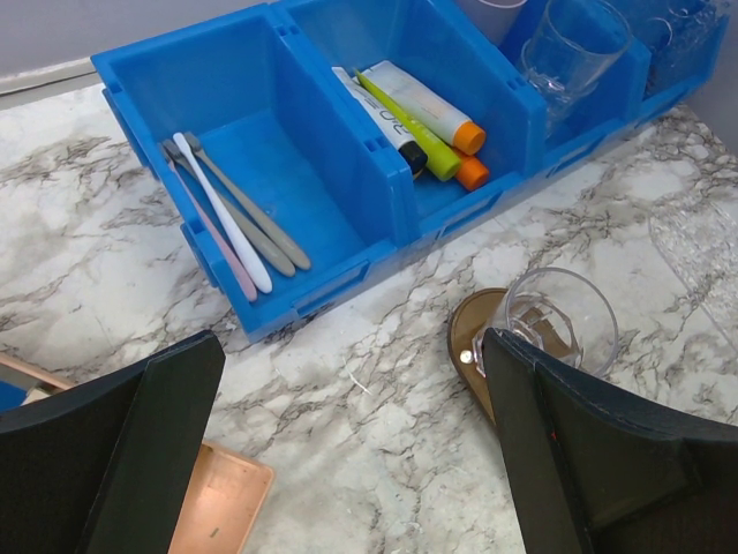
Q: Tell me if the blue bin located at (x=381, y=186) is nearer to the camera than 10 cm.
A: no
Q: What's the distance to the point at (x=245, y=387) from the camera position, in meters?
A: 0.373 m
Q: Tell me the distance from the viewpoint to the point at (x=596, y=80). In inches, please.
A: 16.5 in
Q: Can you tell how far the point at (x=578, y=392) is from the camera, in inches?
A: 3.6 in
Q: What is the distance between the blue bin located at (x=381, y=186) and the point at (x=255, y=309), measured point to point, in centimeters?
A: 13.4 cm
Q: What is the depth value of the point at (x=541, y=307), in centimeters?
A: 37.0 cm
